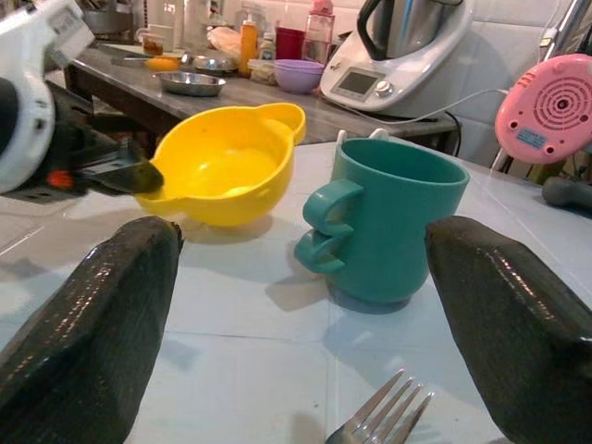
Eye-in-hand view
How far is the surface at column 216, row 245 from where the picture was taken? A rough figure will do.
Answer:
272 millimetres
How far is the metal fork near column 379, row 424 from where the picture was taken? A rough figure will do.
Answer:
160 millimetres
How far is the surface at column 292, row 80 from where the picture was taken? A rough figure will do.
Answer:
1021 millimetres
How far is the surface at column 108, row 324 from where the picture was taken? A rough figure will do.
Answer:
61 millimetres
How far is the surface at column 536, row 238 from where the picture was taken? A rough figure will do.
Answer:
389 millimetres
